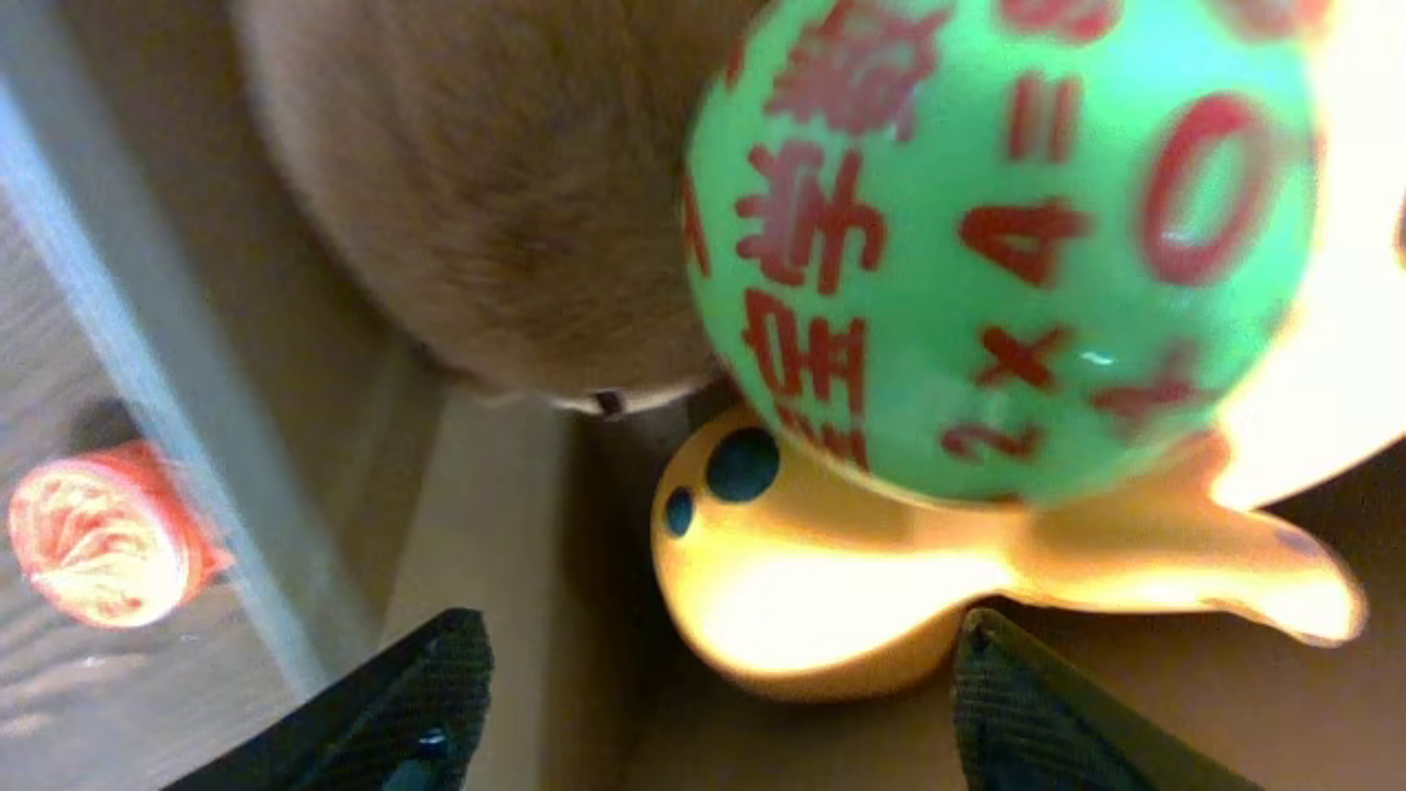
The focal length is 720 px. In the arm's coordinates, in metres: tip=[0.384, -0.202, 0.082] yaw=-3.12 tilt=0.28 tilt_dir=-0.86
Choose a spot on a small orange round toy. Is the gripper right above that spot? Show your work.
Small orange round toy: pixel (99, 539)
Where the gripper would land: (723, 578)
Error right in the image ≈ -0.185 m
Error up in the image ≈ -0.033 m (measured in the arm's xy plane; from this camera angle, the point appears above the landing spot)
Image right, in the arm's axes = (cos(yaw), sin(yaw)) = (cos(-3.12), sin(-3.12)) = (-1.000, -0.022)
Image up, in the arm's axes = (-sin(yaw), cos(yaw)) = (0.022, -1.000)
Move = error right * image right + error up * image up = -0.185 * (-1.000, -0.022) + (-0.033) * (0.022, -1.000) = (0.184, 0.037) m
New position = tip + move = (0.384, -0.202) + (0.184, 0.037) = (0.568, -0.165) m
Length of the move = sqrt(0.184^2 + 0.037^2) = 0.188 m
Lined up (within 0.02 m)? 0.188 >= 0.02, so no
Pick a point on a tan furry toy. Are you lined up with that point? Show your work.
Tan furry toy: pixel (486, 198)
Where the gripper would land: (723, 578)
Error right in the image ≈ -0.028 m
Error up in the image ≈ 0.058 m
Image right, in the arm's axes = (cos(yaw), sin(yaw)) = (cos(-3.12), sin(-3.12)) = (-1.000, -0.022)
Image up, in the arm's axes = (-sin(yaw), cos(yaw)) = (0.022, -1.000)
Move = error right * image right + error up * image up = -0.028 * (-1.000, -0.022) + 0.058 * (0.022, -1.000) = (0.029, -0.057) m
New position = tip + move = (0.384, -0.202) + (0.029, -0.057) = (0.413, -0.259) m
Length of the move = sqrt(0.029^2 + (-0.057)^2) = 0.064 m
Lined up (within 0.02 m)? 0.064 >= 0.02, so no
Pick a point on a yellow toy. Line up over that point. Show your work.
Yellow toy: pixel (923, 594)
Where the gripper would land: (723, 578)
Error right in the image ≈ 0.030 m
Error up in the image ≈ 0.001 m
Image right, in the arm's axes = (cos(yaw), sin(yaw)) = (cos(-3.12), sin(-3.12)) = (-1.000, -0.022)
Image up, in the arm's axes = (-sin(yaw), cos(yaw)) = (0.022, -1.000)
Move = error right * image right + error up * image up = 0.030 * (-1.000, -0.022) + 0.001 * (0.022, -1.000) = (-0.030, -0.002) m
New position = tip + move = (0.384, -0.202) + (-0.030, -0.002) = (0.354, -0.204) m
Length of the move = sqrt((-0.030)^2 + (-0.002)^2) = 0.030 m
Already lined up (within 0.02 m)? 0.030 >= 0.02, so no
